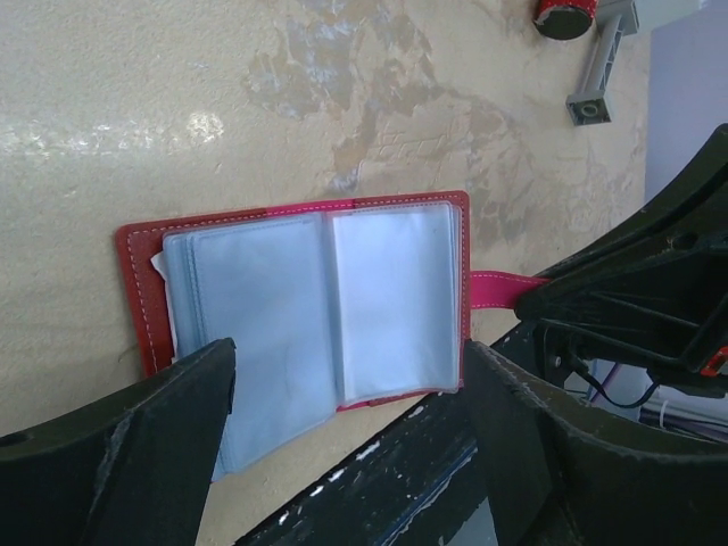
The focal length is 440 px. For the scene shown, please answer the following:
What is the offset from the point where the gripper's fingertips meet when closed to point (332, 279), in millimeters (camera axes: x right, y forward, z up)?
(-9, 50, 23)

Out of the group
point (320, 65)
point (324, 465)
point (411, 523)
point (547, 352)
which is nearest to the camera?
point (320, 65)

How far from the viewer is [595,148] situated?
45.1 centimetres

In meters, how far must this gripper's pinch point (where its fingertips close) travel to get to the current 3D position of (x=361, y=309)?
0.063

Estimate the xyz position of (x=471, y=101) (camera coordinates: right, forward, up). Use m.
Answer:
(0.064, 0.283, 0.112)

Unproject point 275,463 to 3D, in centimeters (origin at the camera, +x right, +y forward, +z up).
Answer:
(-4.3, 20.1, -8.5)

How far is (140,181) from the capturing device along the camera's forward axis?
0.148 m

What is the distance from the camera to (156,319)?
0.494 feet

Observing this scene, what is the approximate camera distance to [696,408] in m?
0.649

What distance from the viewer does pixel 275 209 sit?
0.186 metres

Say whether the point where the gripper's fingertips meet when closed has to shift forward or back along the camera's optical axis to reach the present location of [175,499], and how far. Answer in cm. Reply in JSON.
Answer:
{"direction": "back", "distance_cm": 4.7}

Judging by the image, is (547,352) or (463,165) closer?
(463,165)

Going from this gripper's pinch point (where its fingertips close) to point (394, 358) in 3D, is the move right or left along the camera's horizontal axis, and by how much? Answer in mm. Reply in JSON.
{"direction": "right", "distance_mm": 20}

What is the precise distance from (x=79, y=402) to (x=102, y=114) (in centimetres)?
9.2

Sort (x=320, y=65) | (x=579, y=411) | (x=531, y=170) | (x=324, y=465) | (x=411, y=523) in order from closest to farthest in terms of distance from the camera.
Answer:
1. (x=579, y=411)
2. (x=320, y=65)
3. (x=324, y=465)
4. (x=411, y=523)
5. (x=531, y=170)

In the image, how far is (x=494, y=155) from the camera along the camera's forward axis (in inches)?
12.17

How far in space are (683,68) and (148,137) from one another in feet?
2.137

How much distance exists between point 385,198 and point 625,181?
0.436m

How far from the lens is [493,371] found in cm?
11.3

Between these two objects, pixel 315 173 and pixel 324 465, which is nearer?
pixel 315 173

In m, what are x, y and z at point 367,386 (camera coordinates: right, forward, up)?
(-0.002, 0.218, -0.054)

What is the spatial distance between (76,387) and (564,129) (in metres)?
0.403

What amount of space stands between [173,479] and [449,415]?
22.6cm

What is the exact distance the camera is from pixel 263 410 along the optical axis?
0.177m

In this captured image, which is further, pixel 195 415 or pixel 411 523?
pixel 411 523

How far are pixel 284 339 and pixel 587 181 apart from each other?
1.267ft

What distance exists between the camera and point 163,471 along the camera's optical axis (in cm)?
9.5
